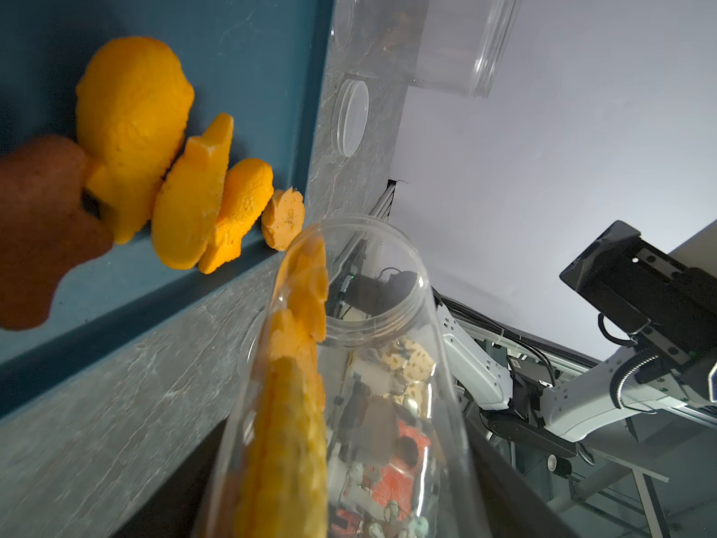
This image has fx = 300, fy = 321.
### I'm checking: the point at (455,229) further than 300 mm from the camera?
Yep

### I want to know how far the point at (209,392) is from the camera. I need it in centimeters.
About 21.0 cm

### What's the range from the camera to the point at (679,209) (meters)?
About 0.566 m

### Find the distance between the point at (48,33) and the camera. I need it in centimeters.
About 7.1 cm

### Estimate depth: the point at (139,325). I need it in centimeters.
About 11.8 cm

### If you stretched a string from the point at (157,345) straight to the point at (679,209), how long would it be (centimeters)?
About 79.2 cm

